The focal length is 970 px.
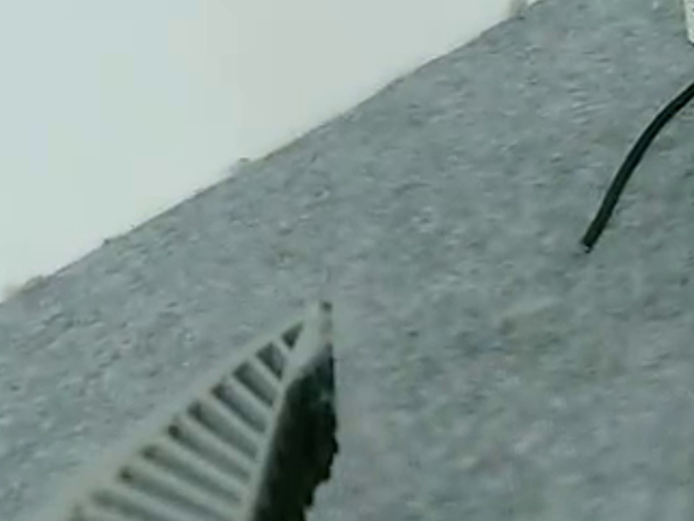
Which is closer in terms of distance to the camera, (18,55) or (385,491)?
(385,491)

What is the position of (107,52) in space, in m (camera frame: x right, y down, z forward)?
(-0.107, -0.093, 0.442)

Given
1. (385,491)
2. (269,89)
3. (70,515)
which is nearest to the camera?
(70,515)

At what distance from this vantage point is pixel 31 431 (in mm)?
373

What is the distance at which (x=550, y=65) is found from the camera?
1.545 feet

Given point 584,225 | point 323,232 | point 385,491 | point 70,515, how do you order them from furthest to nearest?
point 323,232
point 584,225
point 385,491
point 70,515

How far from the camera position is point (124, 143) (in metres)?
0.460

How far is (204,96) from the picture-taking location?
471mm

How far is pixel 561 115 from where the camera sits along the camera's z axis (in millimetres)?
433

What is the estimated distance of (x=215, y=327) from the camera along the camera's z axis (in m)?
0.388

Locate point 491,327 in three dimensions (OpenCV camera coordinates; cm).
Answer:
(5.0, 2.3, 33.6)

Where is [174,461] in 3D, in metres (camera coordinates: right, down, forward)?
(-0.016, 0.019, 0.097)

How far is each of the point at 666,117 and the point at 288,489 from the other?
34.1cm

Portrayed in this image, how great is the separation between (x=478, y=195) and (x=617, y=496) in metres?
0.164

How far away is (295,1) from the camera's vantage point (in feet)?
1.570

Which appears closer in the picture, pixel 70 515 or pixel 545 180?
pixel 70 515

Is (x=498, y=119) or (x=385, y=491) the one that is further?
(x=498, y=119)

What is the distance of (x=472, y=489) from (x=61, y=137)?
25.7 centimetres

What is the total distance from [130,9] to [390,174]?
138 millimetres

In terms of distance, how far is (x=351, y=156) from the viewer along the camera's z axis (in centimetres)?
46.2

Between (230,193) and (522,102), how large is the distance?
0.146 meters

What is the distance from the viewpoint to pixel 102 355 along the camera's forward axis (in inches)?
15.60

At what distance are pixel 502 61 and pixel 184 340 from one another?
0.721 feet
